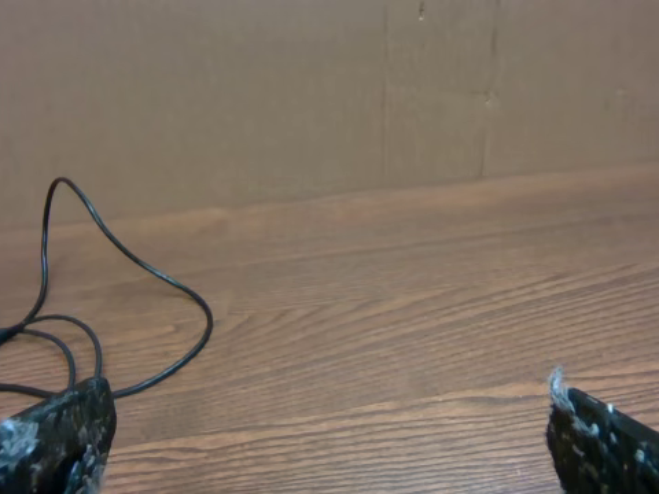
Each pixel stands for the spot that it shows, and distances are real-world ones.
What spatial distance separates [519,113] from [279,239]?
381mm

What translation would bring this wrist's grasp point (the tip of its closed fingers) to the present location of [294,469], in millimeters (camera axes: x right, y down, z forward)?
(-22, 100, 172)

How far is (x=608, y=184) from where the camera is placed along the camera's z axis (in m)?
0.608

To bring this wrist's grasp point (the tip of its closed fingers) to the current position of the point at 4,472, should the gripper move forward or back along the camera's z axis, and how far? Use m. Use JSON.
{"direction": "back", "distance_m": 0.030}

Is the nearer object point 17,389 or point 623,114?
point 17,389

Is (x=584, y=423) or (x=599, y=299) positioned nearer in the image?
(x=584, y=423)

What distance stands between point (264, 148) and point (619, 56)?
50.1 centimetres

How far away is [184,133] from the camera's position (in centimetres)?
57.2

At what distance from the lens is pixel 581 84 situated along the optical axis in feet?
1.998

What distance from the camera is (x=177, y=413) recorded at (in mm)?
310

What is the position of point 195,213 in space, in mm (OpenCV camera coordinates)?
(-181, -46, 606)

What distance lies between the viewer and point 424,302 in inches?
15.83

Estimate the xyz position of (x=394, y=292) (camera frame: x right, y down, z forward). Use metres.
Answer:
(0.061, 0.043, 0.418)

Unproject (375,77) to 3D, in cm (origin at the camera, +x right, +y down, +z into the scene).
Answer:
(5.9, -21.8, 57.1)

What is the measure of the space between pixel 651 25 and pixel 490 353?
0.545 meters

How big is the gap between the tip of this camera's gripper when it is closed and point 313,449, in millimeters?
205

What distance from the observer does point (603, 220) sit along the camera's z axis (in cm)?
51.7

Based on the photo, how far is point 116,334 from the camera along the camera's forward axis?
39.1 centimetres

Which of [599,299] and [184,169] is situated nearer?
[599,299]

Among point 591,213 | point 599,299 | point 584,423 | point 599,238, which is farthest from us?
point 591,213

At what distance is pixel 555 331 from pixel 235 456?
0.862 feet

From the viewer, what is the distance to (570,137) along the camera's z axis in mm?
643

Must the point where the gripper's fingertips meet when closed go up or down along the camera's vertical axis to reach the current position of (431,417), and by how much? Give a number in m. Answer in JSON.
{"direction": "down", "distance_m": 0.079}

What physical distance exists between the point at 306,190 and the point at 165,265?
0.742 feet

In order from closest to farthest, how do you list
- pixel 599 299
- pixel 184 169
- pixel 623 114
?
pixel 599 299 → pixel 184 169 → pixel 623 114

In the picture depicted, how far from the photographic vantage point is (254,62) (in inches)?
21.43

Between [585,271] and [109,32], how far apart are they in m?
0.575
